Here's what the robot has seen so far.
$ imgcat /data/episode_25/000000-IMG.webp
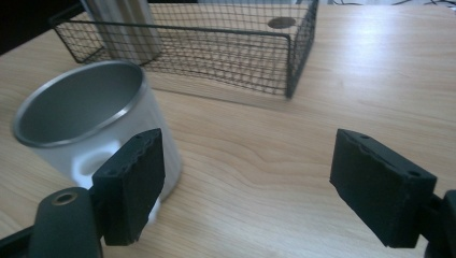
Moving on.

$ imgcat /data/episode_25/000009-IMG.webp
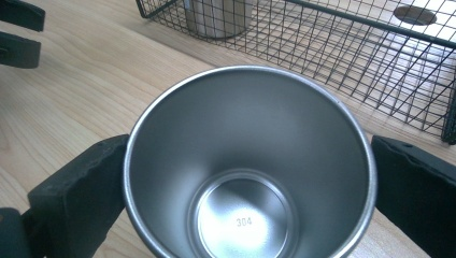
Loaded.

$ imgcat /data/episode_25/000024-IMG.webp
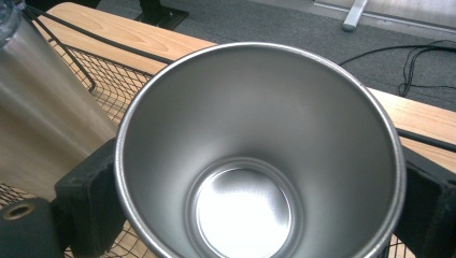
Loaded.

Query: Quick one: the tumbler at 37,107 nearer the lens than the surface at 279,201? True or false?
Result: false
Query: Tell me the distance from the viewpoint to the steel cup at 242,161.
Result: about 0.115 m
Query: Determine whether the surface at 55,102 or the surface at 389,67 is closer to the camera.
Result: the surface at 55,102
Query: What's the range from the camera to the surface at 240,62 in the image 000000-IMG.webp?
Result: about 0.341 m
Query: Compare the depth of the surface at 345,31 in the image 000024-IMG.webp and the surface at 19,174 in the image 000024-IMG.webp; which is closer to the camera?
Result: the surface at 19,174 in the image 000024-IMG.webp
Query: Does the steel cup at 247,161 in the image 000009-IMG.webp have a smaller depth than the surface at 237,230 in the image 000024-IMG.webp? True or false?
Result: false
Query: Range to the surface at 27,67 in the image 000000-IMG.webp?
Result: about 0.440 m
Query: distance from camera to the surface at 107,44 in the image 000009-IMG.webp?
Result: about 0.301 m
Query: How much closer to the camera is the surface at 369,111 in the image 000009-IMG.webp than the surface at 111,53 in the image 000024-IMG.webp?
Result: 0.142 m
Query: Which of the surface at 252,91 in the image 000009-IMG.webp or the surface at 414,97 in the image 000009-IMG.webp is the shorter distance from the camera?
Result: the surface at 252,91 in the image 000009-IMG.webp
